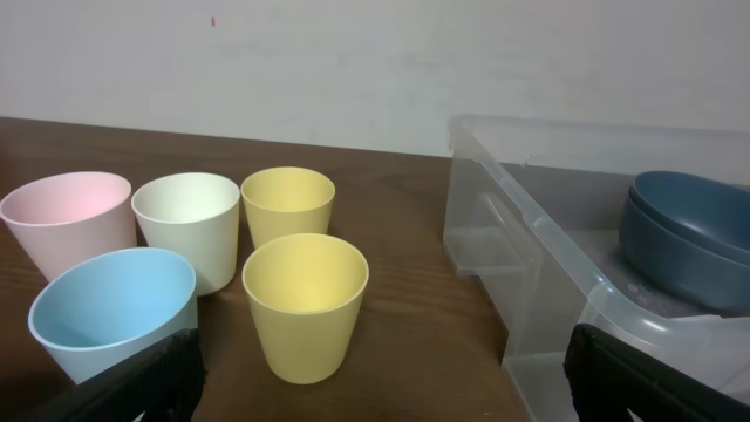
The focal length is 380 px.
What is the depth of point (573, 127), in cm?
38.6
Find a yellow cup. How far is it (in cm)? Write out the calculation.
Position in the image: (306, 273)
Edge pixels: (294, 235), (333, 372)
Apparent size = sqrt((333 - 294)**2 + (372 - 235)**2) = 142 px
Actual size ~ 9.9 cm
Distance from the camera = focal length * actual size / apparent size = 380 * 9.9 / 142 = 26.5 cm
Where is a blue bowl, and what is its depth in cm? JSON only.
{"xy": [707, 279], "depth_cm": 33.4}
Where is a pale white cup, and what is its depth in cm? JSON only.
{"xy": [185, 204], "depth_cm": 32.5}
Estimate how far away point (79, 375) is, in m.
0.19
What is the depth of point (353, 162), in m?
0.57
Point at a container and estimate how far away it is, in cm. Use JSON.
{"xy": [543, 174], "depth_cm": 40.9}
